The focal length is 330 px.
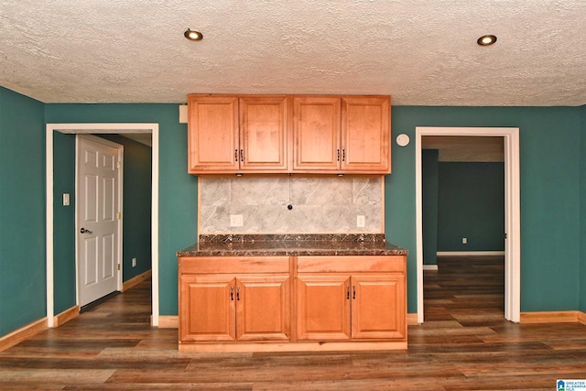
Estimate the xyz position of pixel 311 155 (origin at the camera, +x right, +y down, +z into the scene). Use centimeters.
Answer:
(17, -38, 311)

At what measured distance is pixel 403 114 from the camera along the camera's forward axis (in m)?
3.55

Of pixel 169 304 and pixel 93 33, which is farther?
pixel 169 304

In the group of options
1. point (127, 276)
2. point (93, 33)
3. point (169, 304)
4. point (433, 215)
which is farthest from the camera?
point (433, 215)

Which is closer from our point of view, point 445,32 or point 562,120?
point 445,32

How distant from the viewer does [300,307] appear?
282cm

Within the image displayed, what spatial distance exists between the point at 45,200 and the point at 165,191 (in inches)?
47.5

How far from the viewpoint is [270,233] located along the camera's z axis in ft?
11.3

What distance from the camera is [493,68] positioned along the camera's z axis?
2545 mm

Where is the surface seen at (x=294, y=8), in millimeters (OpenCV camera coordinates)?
(7, -985, 1761)

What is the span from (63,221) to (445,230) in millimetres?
7552

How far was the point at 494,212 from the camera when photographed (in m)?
8.03

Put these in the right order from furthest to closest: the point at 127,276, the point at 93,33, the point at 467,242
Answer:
the point at 467,242 > the point at 127,276 > the point at 93,33

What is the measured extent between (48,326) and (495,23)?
14.9ft

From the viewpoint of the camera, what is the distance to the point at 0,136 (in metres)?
2.90

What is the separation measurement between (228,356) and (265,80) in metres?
2.32

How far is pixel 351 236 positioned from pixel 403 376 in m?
1.38

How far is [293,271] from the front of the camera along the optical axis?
2.82 m

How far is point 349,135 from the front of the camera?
3.12 m

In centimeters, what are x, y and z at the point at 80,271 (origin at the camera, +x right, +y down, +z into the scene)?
(-242, 86, 380)

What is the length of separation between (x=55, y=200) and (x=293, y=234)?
2514mm

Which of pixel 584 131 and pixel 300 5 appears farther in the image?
pixel 584 131

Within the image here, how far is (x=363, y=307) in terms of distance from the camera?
2820 millimetres
